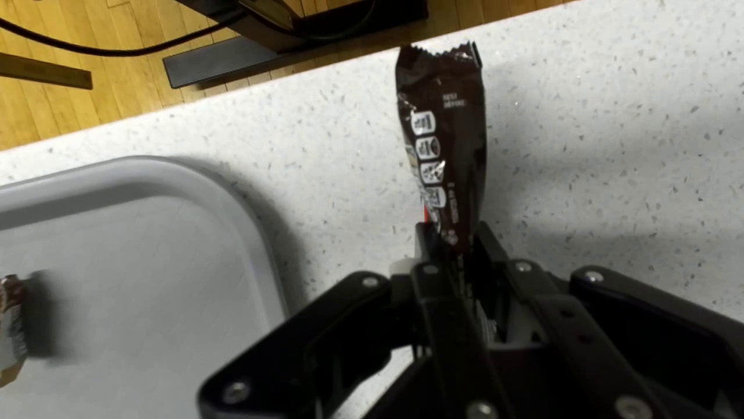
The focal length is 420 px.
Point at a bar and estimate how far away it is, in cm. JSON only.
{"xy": [444, 121], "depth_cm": 13.3}
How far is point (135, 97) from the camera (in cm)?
108.9
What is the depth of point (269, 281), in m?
0.189
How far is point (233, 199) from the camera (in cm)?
18.4
